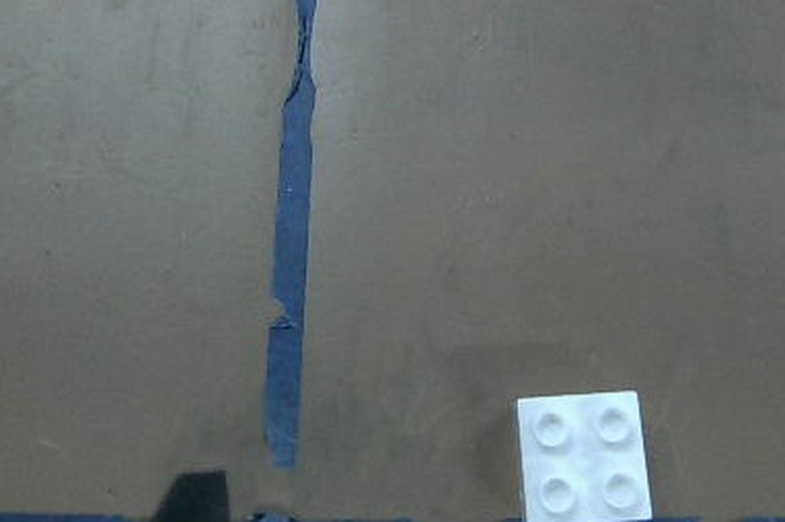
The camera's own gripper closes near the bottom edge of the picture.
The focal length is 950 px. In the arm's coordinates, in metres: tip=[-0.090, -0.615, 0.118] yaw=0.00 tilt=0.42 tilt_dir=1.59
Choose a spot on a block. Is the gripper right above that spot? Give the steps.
Block: pixel (584, 440)
Spot straight below the gripper: (496, 487)
Gap right in the picture ≈ 0.022 m
Gap up in the picture ≈ 0.011 m
Picture right, in the arm's axes = (cos(yaw), sin(yaw)) = (cos(0.00), sin(0.00)) = (1.000, 0.000)
Picture up, in the arm's axes = (-sin(yaw), cos(yaw)) = (0.000, 1.000)
Move = gap right × picture right + gap up × picture up = 0.022 × (1.000, 0.000) + 0.011 × (0.000, 1.000) = (0.022, 0.011) m
Target = tip + move = (-0.090, -0.615) + (0.022, 0.011) = (-0.068, -0.604) m
Length of the move = √(0.022² + 0.011²) = 0.025 m
Lined up (within 0.02 m)? 0.025 ≥ 0.02, so no
